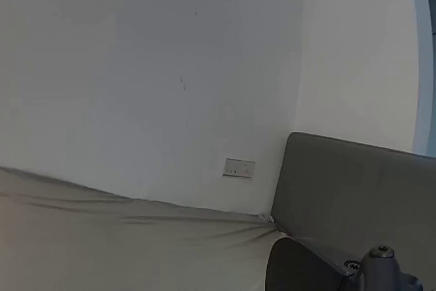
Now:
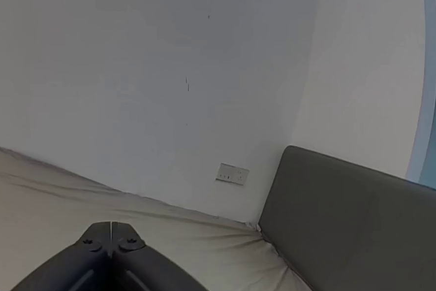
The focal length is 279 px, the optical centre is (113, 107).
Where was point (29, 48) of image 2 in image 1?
[21, 66]
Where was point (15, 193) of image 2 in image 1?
[23, 213]
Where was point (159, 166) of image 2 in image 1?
[164, 168]
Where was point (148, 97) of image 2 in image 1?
[145, 101]
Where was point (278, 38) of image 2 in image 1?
[268, 25]
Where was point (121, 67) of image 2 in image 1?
[114, 74]
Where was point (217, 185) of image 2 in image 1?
[225, 181]
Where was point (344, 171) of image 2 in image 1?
[350, 152]
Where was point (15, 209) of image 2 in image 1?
[24, 228]
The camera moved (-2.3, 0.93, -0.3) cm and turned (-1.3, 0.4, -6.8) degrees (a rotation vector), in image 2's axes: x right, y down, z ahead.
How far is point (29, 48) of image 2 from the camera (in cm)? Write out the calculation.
In image 1: (21, 66)
Lens distortion: small
Corrected for the turn = (21, 66) rotated by (1.3, -0.4, 6.8) degrees = (24, 49)
Disparity in x = 24 − 29 = -5 px, too small to triangulate
Depth ≈ 150.2 cm
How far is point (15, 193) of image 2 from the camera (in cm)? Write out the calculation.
In image 1: (23, 213)
Lens distortion: too large to triangulate
Depth ≈ 105.9 cm
